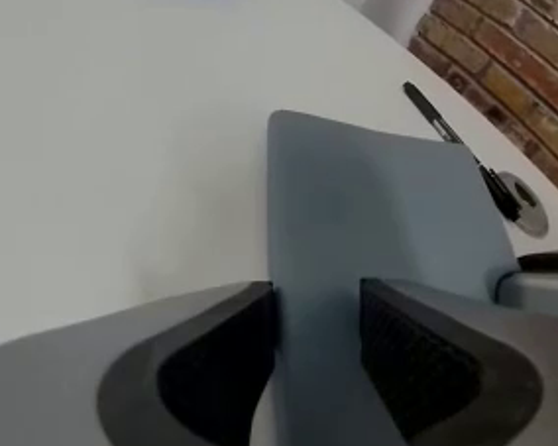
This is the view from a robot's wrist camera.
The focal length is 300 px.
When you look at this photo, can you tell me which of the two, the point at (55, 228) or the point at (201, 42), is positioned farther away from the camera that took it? The point at (201, 42).
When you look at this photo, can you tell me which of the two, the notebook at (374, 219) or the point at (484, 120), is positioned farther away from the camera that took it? The point at (484, 120).
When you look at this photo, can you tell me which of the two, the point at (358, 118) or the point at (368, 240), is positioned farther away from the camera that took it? The point at (358, 118).
